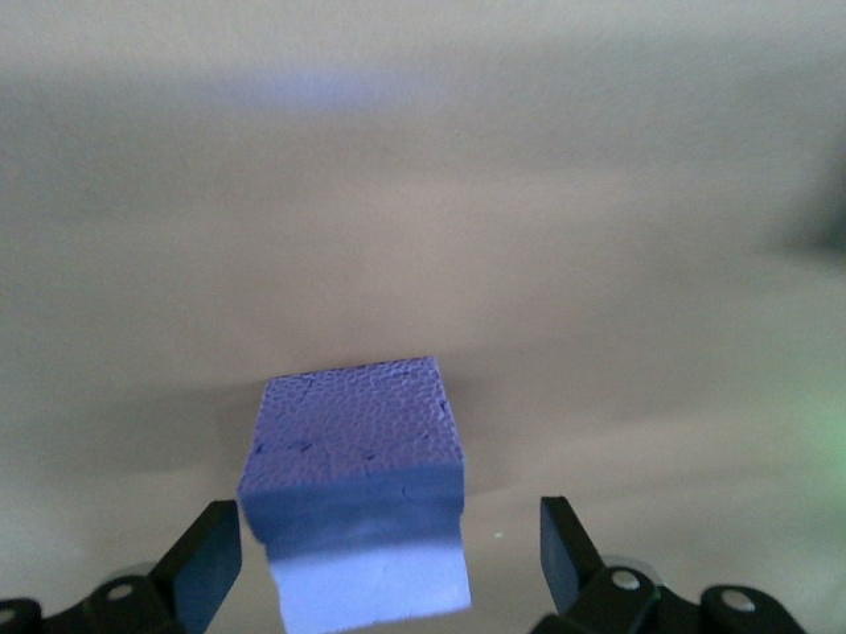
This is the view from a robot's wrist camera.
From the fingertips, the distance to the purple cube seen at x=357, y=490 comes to 2.9 centimetres.
